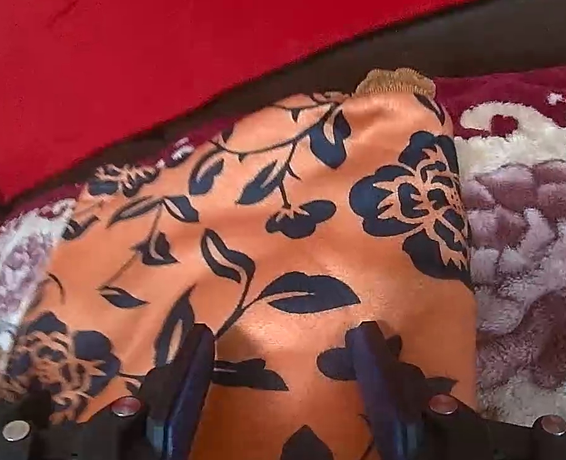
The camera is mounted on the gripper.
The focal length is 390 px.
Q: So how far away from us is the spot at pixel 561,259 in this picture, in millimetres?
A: Approx. 151 mm
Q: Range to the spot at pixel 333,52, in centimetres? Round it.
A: Approx. 36 cm
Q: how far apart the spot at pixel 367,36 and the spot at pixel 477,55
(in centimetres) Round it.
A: Approx. 11 cm
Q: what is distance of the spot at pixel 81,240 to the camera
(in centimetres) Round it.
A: Approx. 20 cm
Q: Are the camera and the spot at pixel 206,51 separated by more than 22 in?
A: No
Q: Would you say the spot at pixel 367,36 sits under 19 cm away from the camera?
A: No
